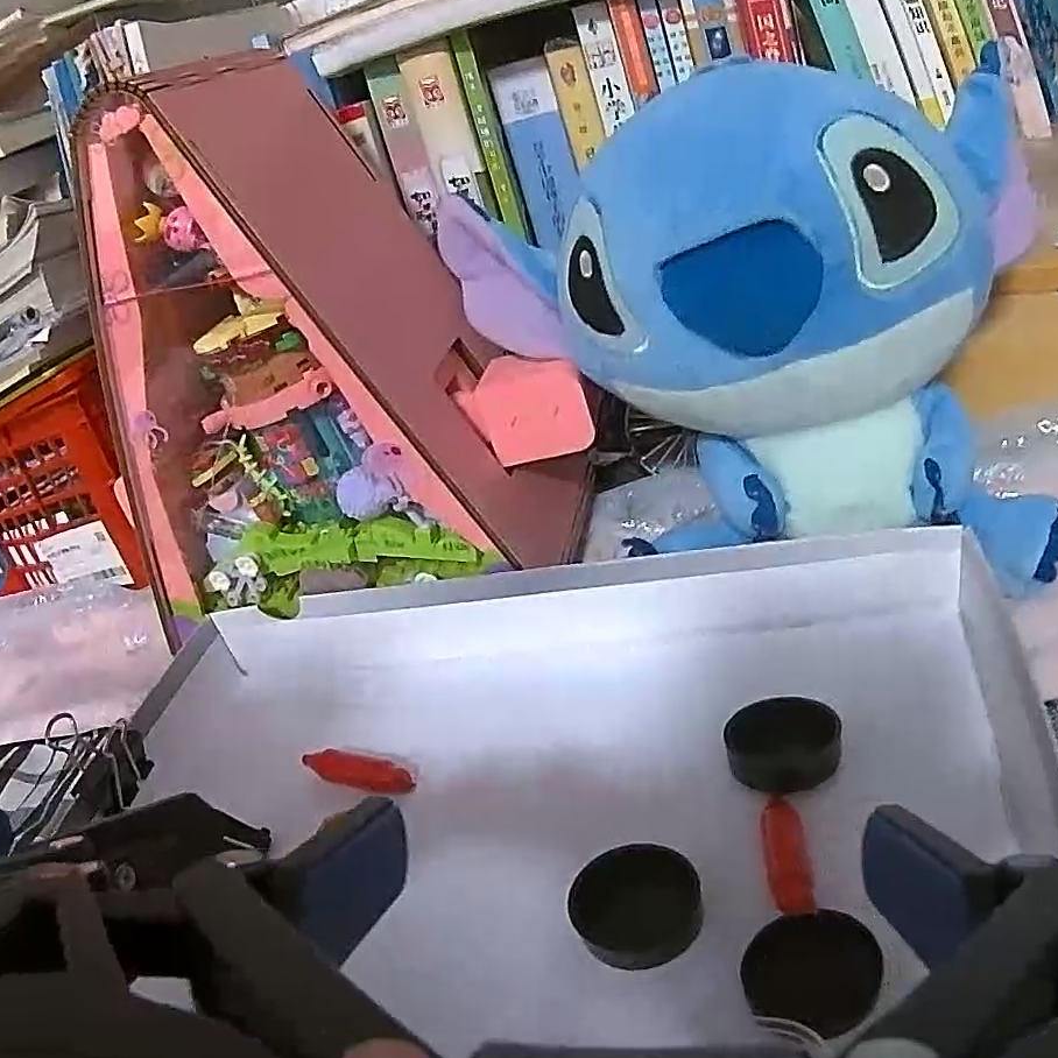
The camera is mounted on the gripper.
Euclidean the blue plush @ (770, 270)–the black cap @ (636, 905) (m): 0.17
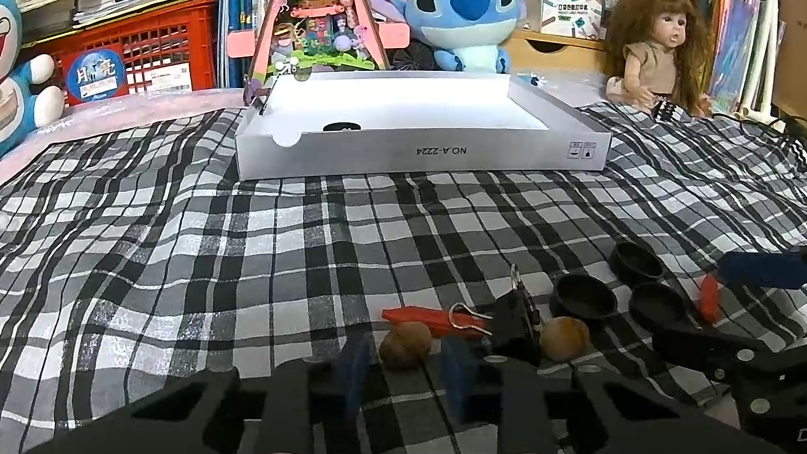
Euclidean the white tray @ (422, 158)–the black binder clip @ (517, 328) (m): 0.17
